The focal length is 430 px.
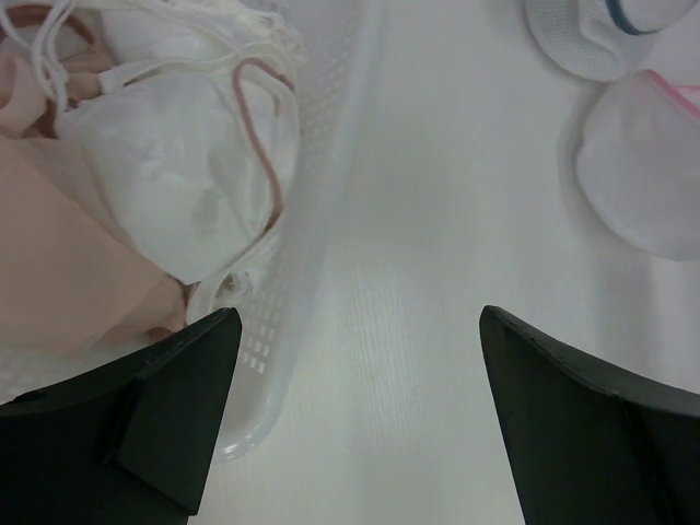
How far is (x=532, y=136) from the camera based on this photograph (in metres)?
0.444

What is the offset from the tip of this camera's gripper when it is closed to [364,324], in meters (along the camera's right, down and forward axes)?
(0.007, 0.034, 0.225)

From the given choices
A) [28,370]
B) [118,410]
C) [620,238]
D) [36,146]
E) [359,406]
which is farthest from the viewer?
[620,238]

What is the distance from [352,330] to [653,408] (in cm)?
31.3

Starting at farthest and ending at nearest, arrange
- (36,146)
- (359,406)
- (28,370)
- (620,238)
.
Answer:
(620,238)
(359,406)
(28,370)
(36,146)

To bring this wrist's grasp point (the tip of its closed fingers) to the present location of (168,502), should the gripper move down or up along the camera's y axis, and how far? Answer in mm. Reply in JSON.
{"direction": "down", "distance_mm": 35}

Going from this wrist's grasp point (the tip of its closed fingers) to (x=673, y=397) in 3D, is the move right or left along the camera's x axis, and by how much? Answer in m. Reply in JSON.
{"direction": "right", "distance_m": 0.053}

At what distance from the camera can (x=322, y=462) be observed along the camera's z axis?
14.03 inches

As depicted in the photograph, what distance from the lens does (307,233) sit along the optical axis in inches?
10.13

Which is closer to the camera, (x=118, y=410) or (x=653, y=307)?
(x=118, y=410)

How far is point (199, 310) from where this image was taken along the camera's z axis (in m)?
0.261

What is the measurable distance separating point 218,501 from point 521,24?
0.530 metres

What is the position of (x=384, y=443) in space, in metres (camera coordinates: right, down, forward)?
(0.025, 0.159, 0.376)

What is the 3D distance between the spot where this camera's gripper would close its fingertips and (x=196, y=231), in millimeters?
135

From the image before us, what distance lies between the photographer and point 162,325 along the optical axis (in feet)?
0.924

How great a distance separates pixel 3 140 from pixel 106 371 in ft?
0.662

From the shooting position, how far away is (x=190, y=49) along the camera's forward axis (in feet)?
0.954

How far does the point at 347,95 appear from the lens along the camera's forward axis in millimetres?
265

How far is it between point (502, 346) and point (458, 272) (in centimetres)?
28.8

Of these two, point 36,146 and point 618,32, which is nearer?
point 36,146

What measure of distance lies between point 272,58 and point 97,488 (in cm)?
31.2

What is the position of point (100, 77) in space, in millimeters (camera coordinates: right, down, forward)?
(-165, -120, 272)

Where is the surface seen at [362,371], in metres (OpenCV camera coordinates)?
(0.006, 0.094, 0.371)

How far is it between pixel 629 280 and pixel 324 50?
42.0cm

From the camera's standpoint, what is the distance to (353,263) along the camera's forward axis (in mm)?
372

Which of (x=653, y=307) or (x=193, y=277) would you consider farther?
(x=653, y=307)

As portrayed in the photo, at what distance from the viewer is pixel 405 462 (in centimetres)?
38.2
